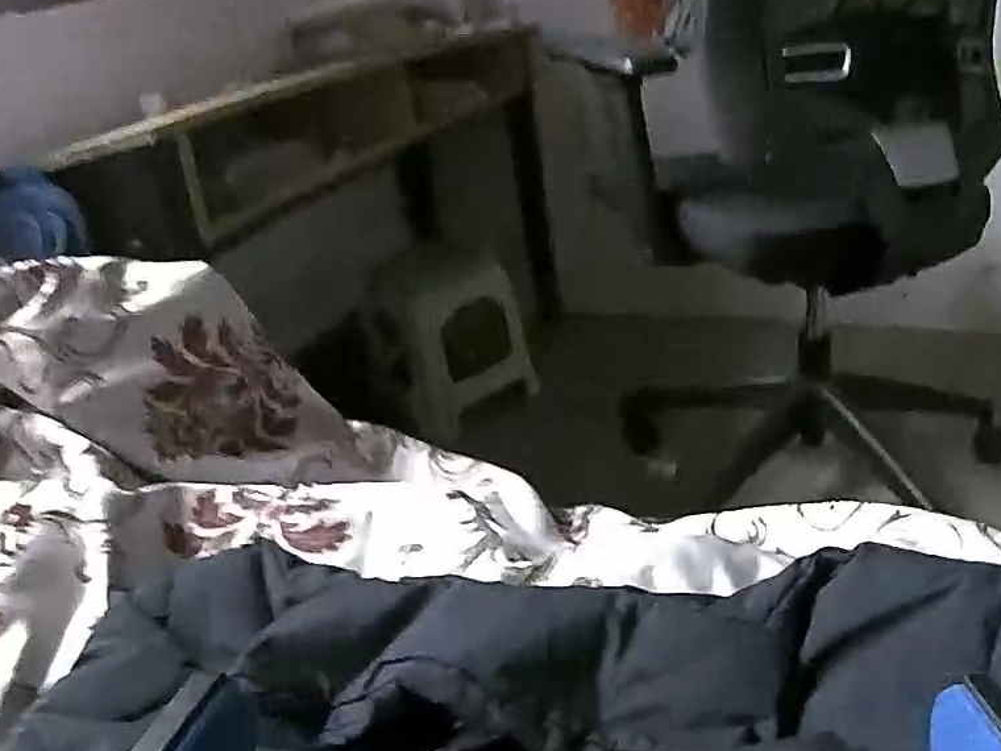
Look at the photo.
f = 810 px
Give your best guess for how wide the small stool near x=441, y=320 is. I need it in millimeters.
Answer:
307
Is the floral bedsheet near x=90, y=420 or the small stool near x=441, y=320 the nearer one?
Answer:
floral bedsheet
